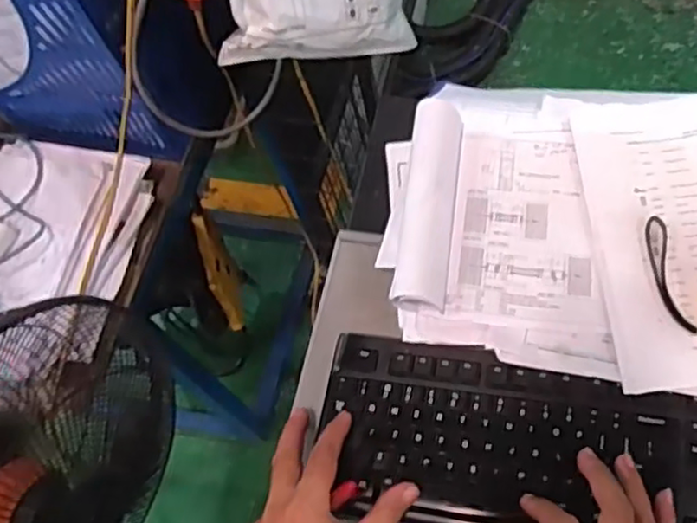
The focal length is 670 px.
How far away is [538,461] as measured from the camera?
0.51 m

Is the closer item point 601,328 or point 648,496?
point 648,496

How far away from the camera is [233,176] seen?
2.12 metres

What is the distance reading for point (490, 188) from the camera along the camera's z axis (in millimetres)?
640

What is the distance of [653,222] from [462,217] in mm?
176

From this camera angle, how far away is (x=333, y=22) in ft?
2.70

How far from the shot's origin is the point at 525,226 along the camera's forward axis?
2.019ft

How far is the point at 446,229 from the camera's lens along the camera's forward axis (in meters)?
0.61

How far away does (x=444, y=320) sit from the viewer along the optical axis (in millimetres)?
576

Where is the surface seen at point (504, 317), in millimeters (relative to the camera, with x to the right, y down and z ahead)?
(138, 49, 565)

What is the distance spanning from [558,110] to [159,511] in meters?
1.48

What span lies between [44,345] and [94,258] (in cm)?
13.7

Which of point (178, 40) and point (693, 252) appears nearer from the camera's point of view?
point (693, 252)

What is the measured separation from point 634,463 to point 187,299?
1301 millimetres

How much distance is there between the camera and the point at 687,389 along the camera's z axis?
50.7cm

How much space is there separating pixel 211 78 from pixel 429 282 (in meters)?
0.72

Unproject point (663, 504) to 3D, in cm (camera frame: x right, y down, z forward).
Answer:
(23.9, 18.4, 46.0)

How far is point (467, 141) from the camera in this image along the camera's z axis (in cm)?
67.5

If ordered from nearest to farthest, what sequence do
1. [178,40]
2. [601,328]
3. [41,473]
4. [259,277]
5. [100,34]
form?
[601,328] → [41,473] → [100,34] → [178,40] → [259,277]

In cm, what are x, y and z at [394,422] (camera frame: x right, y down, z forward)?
(4.2, 13.5, 55.3)

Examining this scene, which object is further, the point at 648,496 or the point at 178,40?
the point at 178,40

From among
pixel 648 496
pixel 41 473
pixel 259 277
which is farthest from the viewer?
pixel 259 277

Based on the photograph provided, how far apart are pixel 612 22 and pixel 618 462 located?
2251 mm
